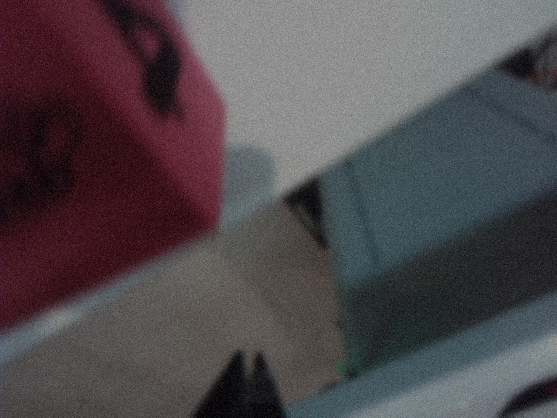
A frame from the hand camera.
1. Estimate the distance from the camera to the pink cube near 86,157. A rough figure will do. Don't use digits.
Fifty-four millimetres
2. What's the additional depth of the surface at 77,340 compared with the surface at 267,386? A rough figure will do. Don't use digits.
Nine hundred fifty-two millimetres
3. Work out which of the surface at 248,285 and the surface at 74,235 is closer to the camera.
The surface at 74,235
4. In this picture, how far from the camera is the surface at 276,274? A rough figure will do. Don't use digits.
One thousand seven millimetres
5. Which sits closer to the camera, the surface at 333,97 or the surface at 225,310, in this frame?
The surface at 333,97
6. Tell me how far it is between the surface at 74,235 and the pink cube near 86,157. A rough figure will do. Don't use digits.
Fifteen millimetres
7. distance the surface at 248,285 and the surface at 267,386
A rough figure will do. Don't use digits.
Nine hundred fifty-two millimetres
